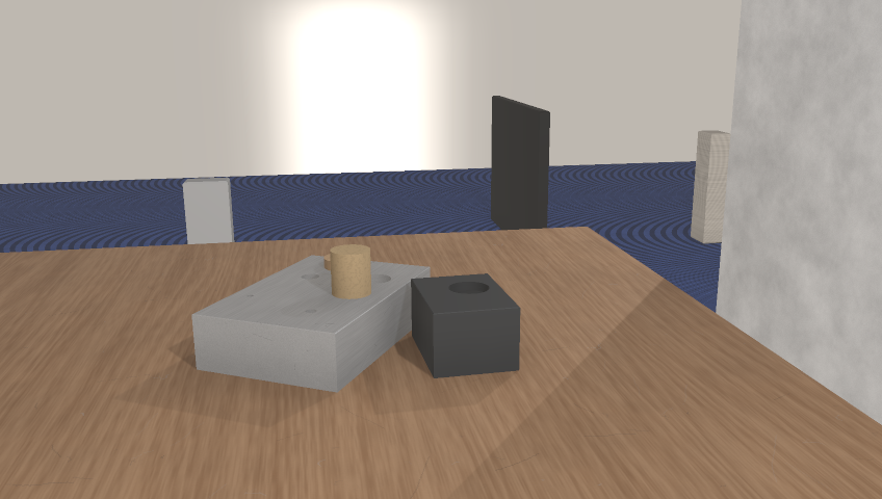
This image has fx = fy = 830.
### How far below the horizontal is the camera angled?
15°

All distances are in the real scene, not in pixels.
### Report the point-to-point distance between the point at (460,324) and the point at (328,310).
9.4 centimetres

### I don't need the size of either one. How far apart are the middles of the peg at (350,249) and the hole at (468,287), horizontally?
8.8 centimetres

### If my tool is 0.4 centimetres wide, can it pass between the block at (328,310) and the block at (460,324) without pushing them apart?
Yes

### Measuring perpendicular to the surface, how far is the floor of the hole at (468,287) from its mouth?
0.7 centimetres

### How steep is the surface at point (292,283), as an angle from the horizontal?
0°

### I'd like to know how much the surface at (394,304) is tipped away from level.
90°

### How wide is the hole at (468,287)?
3.1 centimetres

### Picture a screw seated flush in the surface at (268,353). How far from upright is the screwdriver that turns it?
90°

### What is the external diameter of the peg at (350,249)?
3.0 centimetres

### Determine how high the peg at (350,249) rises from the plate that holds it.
3.4 centimetres

